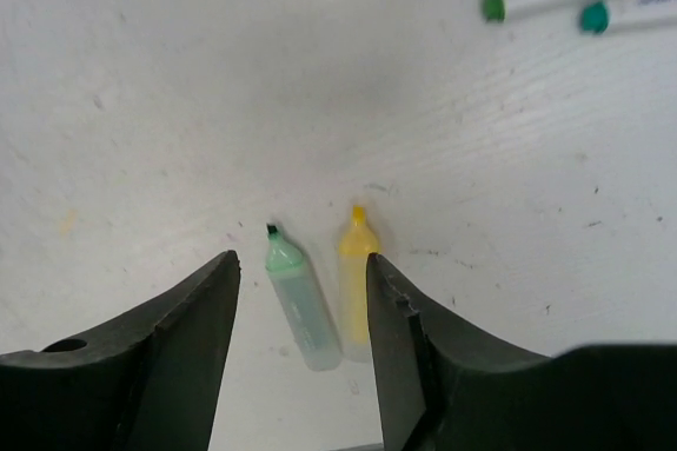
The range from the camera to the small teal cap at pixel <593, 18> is 183 millimeters.
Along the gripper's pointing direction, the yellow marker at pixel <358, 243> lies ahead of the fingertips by 59 millimeters.
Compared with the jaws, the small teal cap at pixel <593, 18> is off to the right.
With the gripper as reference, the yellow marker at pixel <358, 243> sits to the right.
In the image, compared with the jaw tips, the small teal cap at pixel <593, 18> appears higher.
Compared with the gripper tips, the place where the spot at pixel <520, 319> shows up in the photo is lower.
